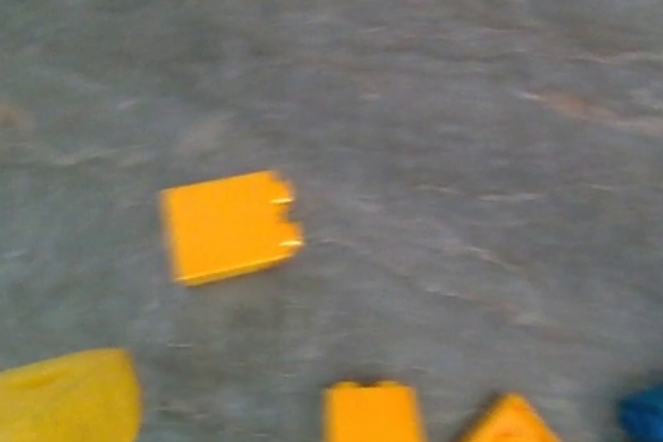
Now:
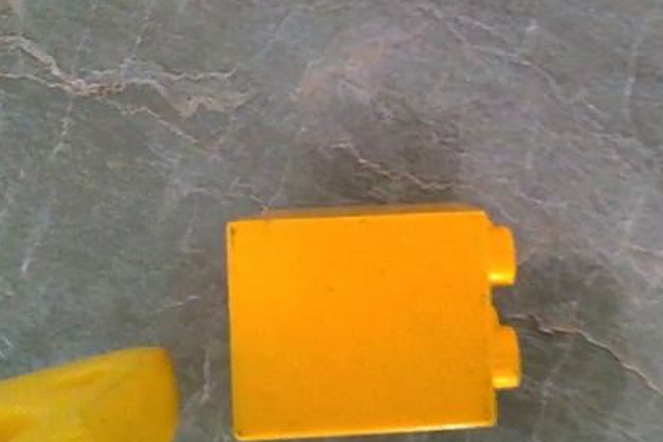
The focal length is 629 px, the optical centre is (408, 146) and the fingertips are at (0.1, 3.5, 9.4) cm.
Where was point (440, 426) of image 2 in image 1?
[263, 261]
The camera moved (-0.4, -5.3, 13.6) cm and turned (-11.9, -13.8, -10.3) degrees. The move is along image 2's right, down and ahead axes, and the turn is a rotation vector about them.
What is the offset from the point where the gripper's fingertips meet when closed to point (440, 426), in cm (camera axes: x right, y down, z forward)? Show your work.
In image 1: (263, 261)
Lens distortion: small
Without the rotation = (263, 261) rotated by (11.9, 13.8, 10.3) degrees = (412, 115)
Shift in y = 115 - 426 = -311 px
Pixels from centre = 115 - 146 = -31 px
Depth = (focal length · move down - pixels from centre · move ahead) / shift = (629 · (-5.3) - (-31) · 13.6) / (-311) = (-3333.7 - (-421.6)) / (-311) = -2912.1 / (-311) = 9.4 cm
Right of the camera = (x - centre x) · depth / focal length = (440 - 408) · 9.4 / 629 = 0.5 cm
Down from the camera = (y - centre y) · depth / focal length = (426 - 146) · 9.4 / 629 = 4.2 cm
From the fingertips = (right, down, depth) - fingertips = (0.5, 4.2, 9.4) - (0.1, 3.5, 9.4) = (0.4, 0.7, 0.0) cm
Is that point where the fingertips would close? yes
